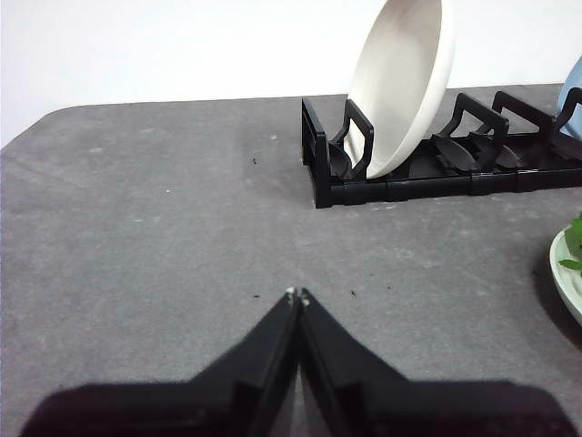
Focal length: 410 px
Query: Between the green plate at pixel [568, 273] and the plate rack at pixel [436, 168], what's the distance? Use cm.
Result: The Euclidean distance from the green plate at pixel [568, 273] to the plate rack at pixel [436, 168] measures 19.2 cm.
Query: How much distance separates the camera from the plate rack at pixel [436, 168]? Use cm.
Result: The image puts the plate rack at pixel [436, 168] at a depth of 46.8 cm.
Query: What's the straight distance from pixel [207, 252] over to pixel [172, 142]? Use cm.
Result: The estimated distance from pixel [172, 142] to pixel [207, 252] is 26.5 cm.
